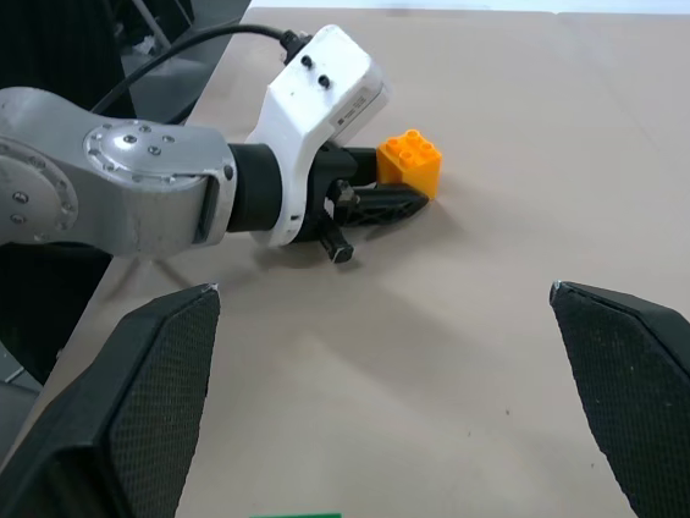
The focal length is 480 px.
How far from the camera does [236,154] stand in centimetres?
23.1

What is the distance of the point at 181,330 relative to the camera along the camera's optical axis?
8.0 centimetres

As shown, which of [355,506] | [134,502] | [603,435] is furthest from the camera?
[355,506]

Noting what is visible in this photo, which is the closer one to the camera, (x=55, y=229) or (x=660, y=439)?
(x=660, y=439)

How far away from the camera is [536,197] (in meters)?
0.333

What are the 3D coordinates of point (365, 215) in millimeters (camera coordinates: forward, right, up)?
(282, 12, 25)

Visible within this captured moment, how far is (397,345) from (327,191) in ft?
0.293

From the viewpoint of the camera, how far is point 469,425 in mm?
216

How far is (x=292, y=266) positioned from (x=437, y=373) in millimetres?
103

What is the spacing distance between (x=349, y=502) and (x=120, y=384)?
0.155 m

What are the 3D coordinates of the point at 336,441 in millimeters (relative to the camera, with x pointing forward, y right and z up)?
(210, -4, -79)

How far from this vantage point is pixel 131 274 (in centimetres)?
28.4

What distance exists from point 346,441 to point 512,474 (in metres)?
0.070

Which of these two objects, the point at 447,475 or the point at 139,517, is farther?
the point at 447,475

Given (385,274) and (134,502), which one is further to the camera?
(385,274)

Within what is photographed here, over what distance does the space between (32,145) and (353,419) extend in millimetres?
173

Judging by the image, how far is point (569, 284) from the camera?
0.322 ft

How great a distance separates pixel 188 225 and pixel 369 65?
110 millimetres

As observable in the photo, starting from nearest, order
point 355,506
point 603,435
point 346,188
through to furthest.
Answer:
point 603,435
point 355,506
point 346,188

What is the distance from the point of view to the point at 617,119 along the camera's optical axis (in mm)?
415

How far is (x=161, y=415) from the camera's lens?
70mm

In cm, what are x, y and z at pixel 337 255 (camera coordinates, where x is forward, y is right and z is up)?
(26.6, -0.4, 0.2)

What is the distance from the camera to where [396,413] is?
0.719ft
